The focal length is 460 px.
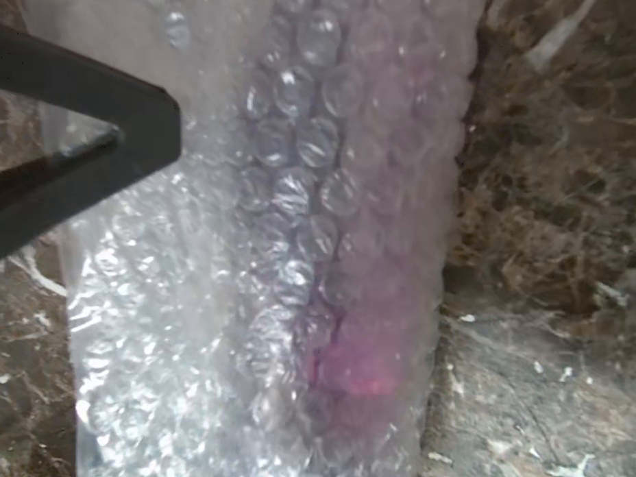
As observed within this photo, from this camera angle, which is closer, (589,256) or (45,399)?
(589,256)

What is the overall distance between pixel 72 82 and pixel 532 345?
5.35 inches

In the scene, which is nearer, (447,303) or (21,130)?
(447,303)

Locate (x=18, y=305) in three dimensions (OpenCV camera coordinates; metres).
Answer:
(-0.166, 0.035, 0.258)

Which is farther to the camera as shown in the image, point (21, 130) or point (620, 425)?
point (21, 130)

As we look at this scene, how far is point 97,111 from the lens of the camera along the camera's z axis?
0.107 m

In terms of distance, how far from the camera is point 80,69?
4.02 inches

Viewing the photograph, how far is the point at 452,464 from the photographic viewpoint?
0.497 ft

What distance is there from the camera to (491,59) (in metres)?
0.131

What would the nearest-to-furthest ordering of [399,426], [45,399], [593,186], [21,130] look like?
[593,186], [399,426], [21,130], [45,399]

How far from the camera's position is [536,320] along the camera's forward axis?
0.134 meters

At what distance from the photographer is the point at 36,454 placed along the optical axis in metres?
0.273

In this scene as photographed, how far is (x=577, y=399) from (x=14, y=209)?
0.502 ft

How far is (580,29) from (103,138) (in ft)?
0.406

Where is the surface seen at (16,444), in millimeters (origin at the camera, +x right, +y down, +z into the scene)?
(-185, 119, 282)

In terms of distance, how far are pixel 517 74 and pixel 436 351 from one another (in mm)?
81

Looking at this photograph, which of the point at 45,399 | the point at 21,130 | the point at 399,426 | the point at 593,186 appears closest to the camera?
the point at 593,186

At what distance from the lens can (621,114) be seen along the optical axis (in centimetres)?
11.9

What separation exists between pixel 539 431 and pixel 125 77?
0.482 feet

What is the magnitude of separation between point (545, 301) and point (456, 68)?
0.222 feet

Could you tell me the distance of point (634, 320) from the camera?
0.122 meters

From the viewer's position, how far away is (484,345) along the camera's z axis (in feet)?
0.465

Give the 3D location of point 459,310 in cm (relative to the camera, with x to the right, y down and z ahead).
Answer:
(4.5, 2.1, 14.4)
